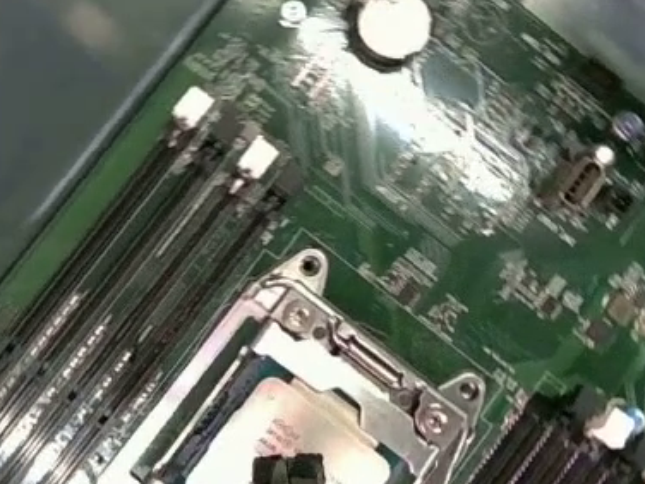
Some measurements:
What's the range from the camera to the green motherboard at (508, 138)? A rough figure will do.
20 cm
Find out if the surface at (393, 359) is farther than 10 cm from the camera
Yes
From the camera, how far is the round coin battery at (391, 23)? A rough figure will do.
19 cm
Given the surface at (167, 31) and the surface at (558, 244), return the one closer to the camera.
The surface at (167, 31)
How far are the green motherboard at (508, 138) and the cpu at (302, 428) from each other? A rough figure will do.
10 cm
